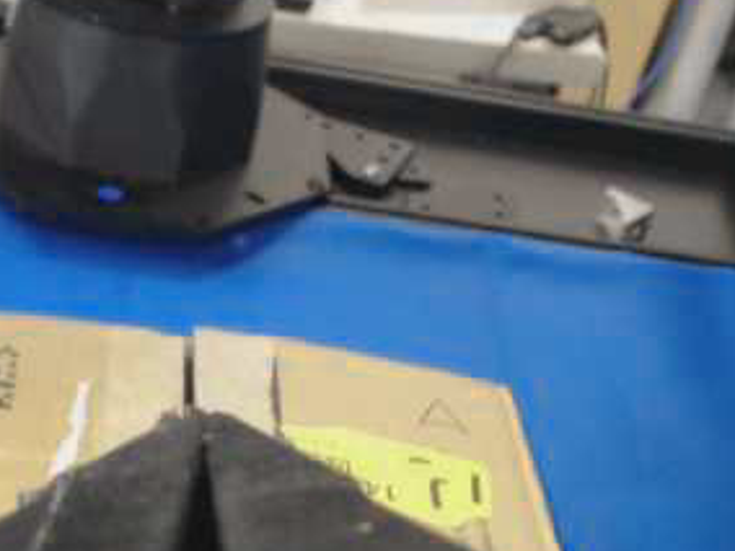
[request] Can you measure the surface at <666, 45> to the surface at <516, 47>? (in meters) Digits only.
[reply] 1.468
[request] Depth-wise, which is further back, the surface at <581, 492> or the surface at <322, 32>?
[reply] surface at <322, 32>
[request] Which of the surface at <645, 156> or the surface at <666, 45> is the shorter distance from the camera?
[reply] surface at <645, 156>
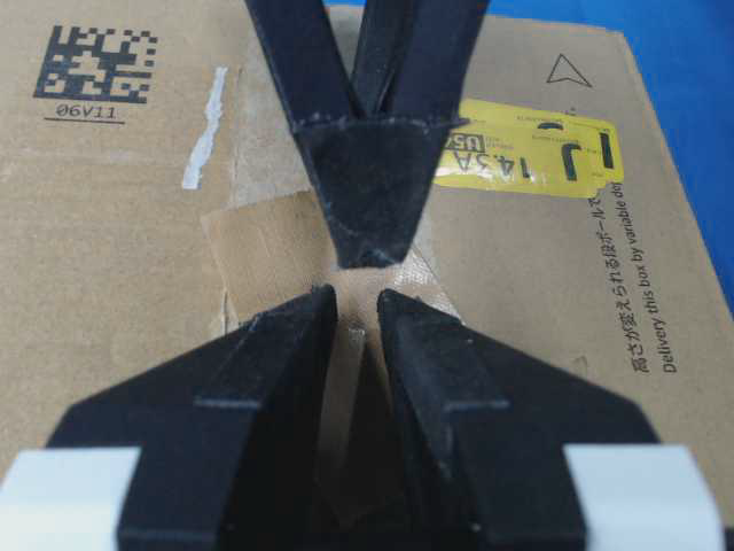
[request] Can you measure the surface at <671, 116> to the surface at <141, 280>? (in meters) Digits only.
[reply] 0.315
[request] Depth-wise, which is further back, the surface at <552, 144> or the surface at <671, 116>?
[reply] surface at <671, 116>
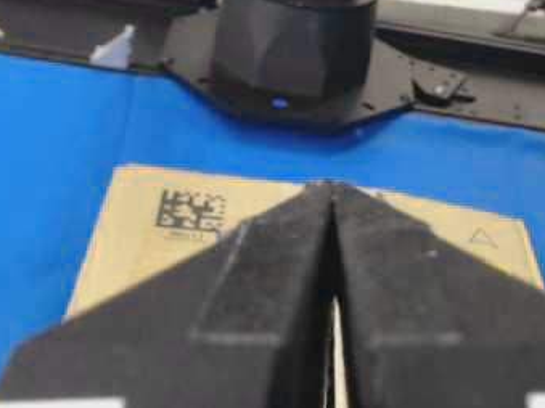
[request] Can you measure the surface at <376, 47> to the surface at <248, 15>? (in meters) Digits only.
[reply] 0.170
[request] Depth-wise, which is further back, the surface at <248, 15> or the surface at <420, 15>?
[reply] surface at <420, 15>
